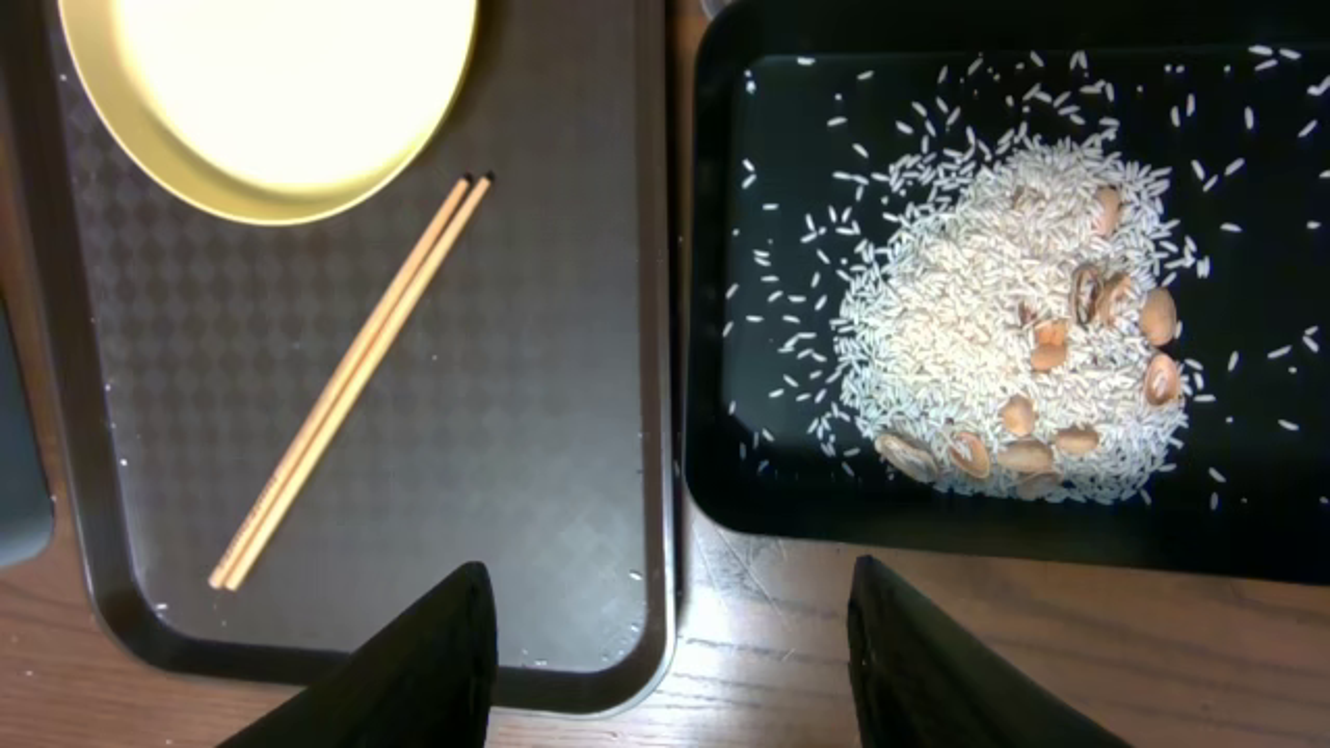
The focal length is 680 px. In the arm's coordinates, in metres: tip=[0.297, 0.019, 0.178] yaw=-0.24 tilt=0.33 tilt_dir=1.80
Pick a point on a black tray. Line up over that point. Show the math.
Black tray: at (495, 464)
Going straight down, the gripper lands at: (732, 396)
Offset right in the image ≈ -0.105 m
Offset up in the image ≈ -0.035 m
Image right, in the arm's axes = (cos(yaw), sin(yaw)) = (cos(-0.24), sin(-0.24)) = (0.971, -0.238)
Image up, in the arm's axes = (-sin(yaw), cos(yaw)) = (0.238, 0.971)
Move = offset right × image right + offset up × image up = -0.105 × (0.971, -0.238) + (-0.035) × (0.238, 0.971) = (-0.110, -0.009) m
Target = tip + move = (0.297, 0.019) + (-0.110, -0.009) = (0.187, 0.010) m
Length of the move = √((-0.110)² + (-0.009)²) = 0.110 m
Lined up already (within 0.02 m)? 0.110 ≥ 0.02, so no
